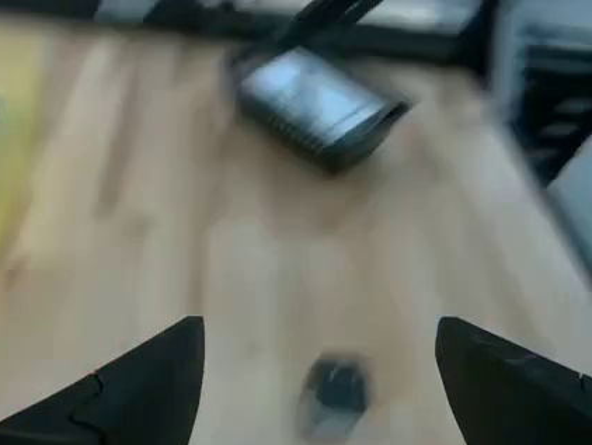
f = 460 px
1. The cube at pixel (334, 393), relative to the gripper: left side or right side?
Hmm, right.
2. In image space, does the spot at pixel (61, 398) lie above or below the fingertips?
In the image, the spot at pixel (61, 398) is below the fingertips.
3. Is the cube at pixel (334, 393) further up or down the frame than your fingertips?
In the frame, the cube at pixel (334, 393) appears further down.
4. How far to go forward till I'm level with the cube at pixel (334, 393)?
4.2 inches more.
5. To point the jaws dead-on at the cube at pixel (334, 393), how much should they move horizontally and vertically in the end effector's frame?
The gripper should go 0.7 inches to the right and 3.8 inches down.
